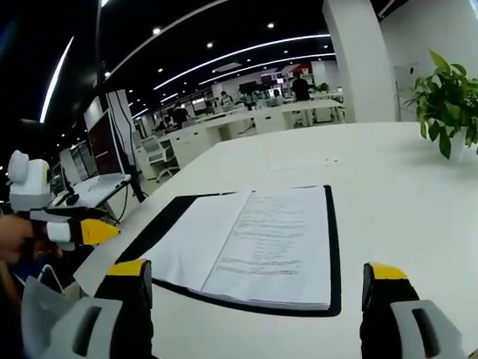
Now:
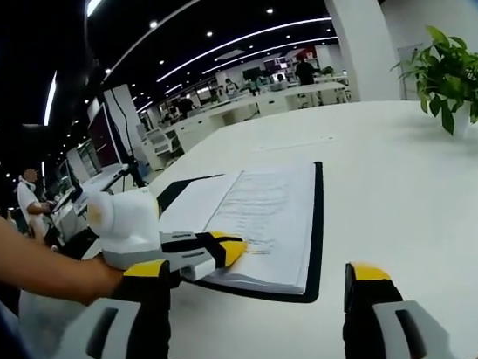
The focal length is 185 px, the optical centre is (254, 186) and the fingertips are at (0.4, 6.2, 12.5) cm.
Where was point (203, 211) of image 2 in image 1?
[218, 230]
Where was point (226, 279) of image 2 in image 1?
[251, 300]
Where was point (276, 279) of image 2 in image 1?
[301, 298]
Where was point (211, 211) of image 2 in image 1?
[227, 231]
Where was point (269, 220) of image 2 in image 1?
[289, 242]
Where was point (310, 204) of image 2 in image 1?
[325, 227]
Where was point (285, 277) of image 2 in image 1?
[310, 296]
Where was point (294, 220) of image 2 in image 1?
[312, 243]
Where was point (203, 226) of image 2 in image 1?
[221, 245]
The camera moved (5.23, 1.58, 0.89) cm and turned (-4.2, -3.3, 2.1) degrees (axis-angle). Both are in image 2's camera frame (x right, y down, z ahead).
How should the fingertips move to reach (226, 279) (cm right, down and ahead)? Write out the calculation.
Match in image 1: (251, 300)
Lens distortion: too large to triangulate
Estimated depth ≈ 21.1 cm
Right of the camera ≈ -3.5 cm
Down from the camera ≈ 11.8 cm
Offset = (right, down, depth) - fingertips = (-3.5, 11.8, 21.1) - (0.4, 6.2, 12.5) = (-3.9, 5.6, 8.6) cm
Would the fingertips close on that exact spot? no
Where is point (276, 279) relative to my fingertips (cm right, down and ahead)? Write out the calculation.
Match in image 1: (301, 298)
Lens distortion: too large to triangulate
Estimated depth ≈ 19.3 cm
Right of the camera ≈ 2.5 cm
Down from the camera ≈ 10.6 cm
Offset = (right, down, depth) - fingertips = (2.5, 10.6, 19.3) - (0.4, 6.2, 12.5) = (2.1, 4.4, 6.8) cm
Would the fingertips close on that exact spot? no
